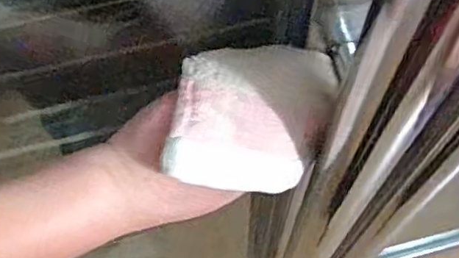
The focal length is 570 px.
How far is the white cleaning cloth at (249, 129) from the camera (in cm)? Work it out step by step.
Edges: (172, 120), (329, 119)
Real size ≈ 9.3 cm
Size in pixels = √((329 − 172)² + (120 − 119)²) = 157 px
Distance from the camera = focal length × real size / size in pixels = 570 × 9.3 / 157 = 33.8 cm
